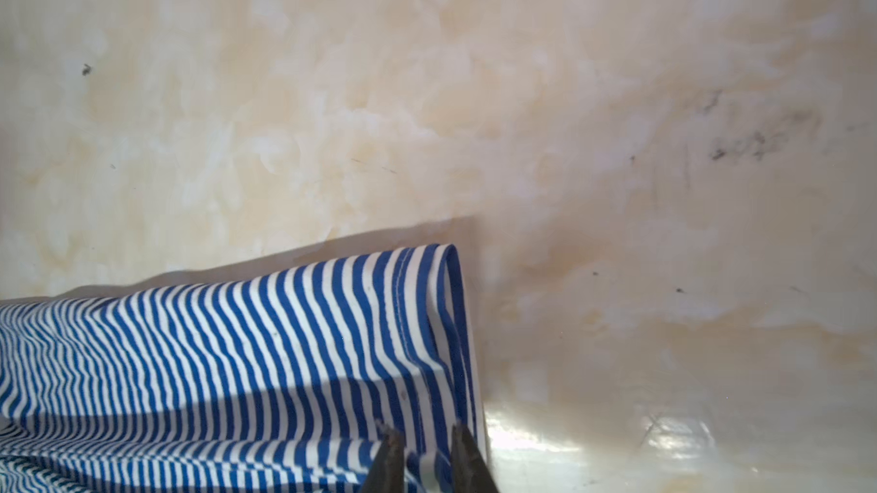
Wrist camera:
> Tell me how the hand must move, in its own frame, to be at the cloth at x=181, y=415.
left 13.1 cm, down 6.2 cm and forward 6.2 cm
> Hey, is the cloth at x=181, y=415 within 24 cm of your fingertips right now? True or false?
true
